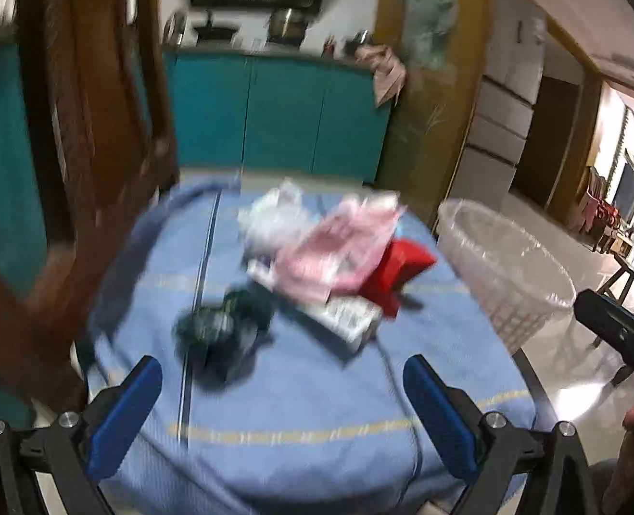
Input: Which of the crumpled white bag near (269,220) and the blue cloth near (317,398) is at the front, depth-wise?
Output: blue cloth
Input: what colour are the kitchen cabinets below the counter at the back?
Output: teal
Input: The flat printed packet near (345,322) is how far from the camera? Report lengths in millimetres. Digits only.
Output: 234
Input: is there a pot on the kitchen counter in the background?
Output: Yes, there's a metal pot on the counter.
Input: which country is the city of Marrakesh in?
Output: Morocco
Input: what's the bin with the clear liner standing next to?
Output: the cloth-covered table
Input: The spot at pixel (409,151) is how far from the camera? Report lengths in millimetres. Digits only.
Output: 1476
